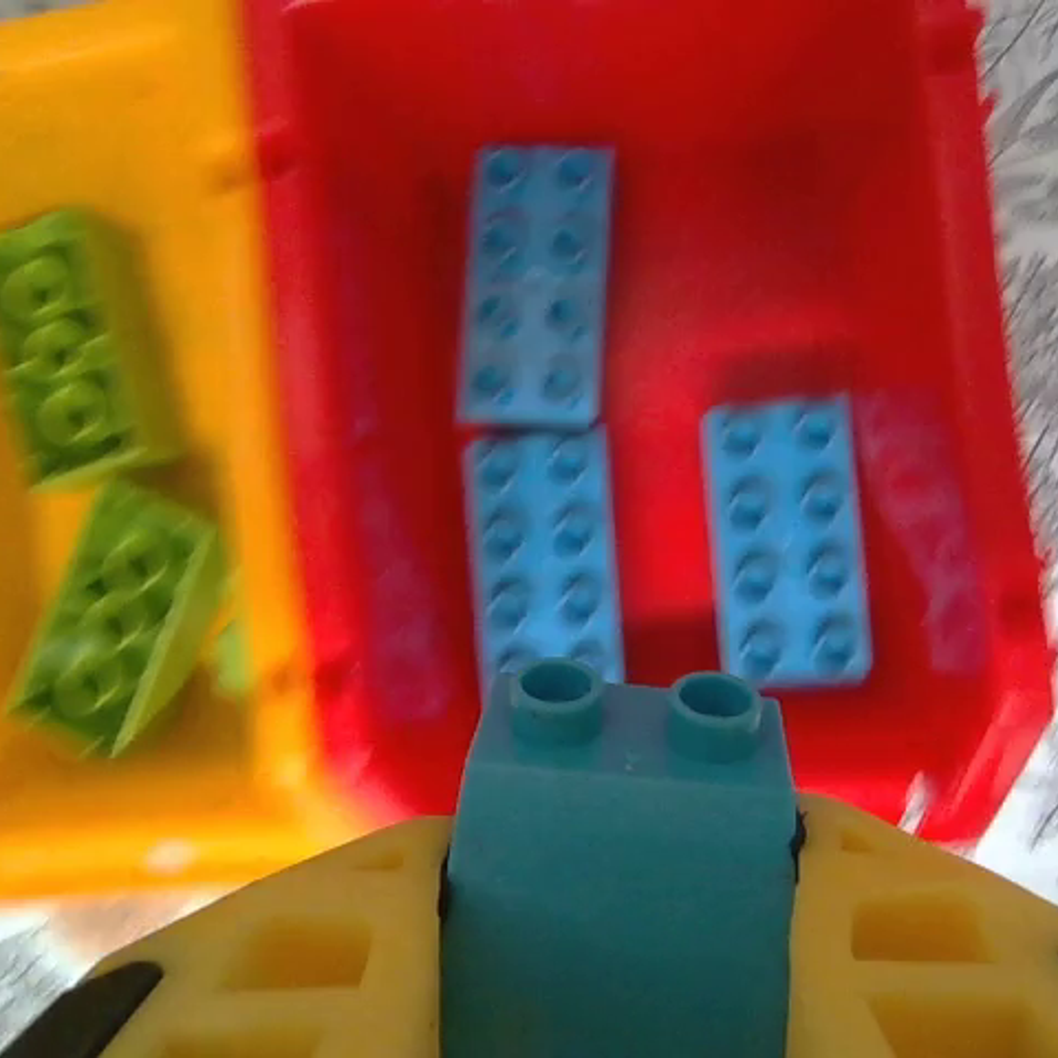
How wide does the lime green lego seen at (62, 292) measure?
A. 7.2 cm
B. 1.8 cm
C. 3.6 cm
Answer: C.
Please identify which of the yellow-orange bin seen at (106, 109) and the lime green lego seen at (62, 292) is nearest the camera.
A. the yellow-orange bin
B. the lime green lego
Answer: A.
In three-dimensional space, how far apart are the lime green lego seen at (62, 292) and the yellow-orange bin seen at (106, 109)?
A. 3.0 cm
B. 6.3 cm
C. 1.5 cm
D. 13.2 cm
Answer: B.
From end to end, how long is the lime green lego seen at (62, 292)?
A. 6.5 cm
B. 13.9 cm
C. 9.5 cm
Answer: A.
